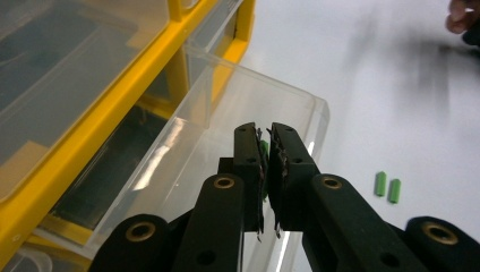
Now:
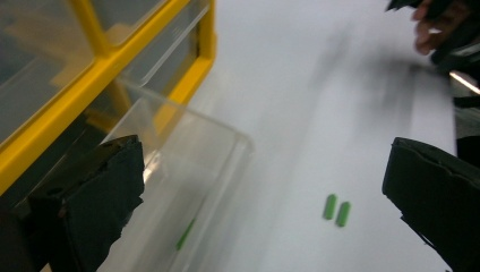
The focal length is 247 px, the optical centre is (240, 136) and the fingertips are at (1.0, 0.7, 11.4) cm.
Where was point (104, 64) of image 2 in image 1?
[177, 26]
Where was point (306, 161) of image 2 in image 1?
[350, 140]
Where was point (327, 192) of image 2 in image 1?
[376, 170]
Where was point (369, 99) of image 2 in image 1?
[404, 79]
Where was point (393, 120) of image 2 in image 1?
[431, 100]
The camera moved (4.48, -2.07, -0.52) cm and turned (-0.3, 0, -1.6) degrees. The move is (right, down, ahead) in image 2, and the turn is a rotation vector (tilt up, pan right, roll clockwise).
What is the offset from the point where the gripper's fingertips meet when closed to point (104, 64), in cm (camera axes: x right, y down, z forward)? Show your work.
Match in image 1: (177, 26)
Lens distortion: small
With the camera's turn undone = (177, 26) rotated by (0.3, 0, 1.6) degrees = (180, 23)
Parallax in x = 180 - 104 = 76 px
Pixels from centre = 180 - 240 = -60 px
Depth = (focal length * move right - pixels from centre * move ahead) / parallax = (247 * 4.48 - (-60) * (-0.52)) / 76 = (1106.56 - 31.2) / 76 = 1075.36 / 76 = 14.1 cm
Right of the camera = (x - centre x) * depth / focal length = (104 - 240) * 14.1 / 247 = -7.8 cm
Down from the camera = (y - centre y) * depth / focal length = (64 - 136) * 14.1 / 247 = -4.1 cm
Offset = (right, down, depth) - fingertips = (-7.8, -4.1, 14.1) - (1.0, 0.7, 11.4) = (-8.8, -4.8, 2.7) cm
Between the fingers? no
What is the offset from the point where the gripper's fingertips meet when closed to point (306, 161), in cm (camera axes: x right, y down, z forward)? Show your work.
Match in image 1: (350, 140)
Lens distortion: small
With the camera's turn undone = (350, 140) rotated by (0.3, 0, 1.6) degrees = (350, 142)
Parallax in x = 350 - 306 = 44 px
Pixels from centre = 350 - 240 = 110 px
Depth = (focal length * move right - pixels from centre * move ahead) / parallax = (247 * 4.48 - 110 * (-0.52)) / 44 = (1106.56 - (-57.2)) / 44 = 1163.76 / 44 = 26.4 cm
Right of the camera = (x - centre x) * depth / focal length = (306 - 240) * 26.4 / 247 = 7.1 cm
Down from the camera = (y - centre y) * depth / focal length = (161 - 136) * 26.4 / 247 = 2.7 cm
Offset = (right, down, depth) - fingertips = (7.1, 2.7, 26.4) - (1.0, 0.7, 11.4) = (6.1, 2.0, 15.0) cm
Between the fingers? no
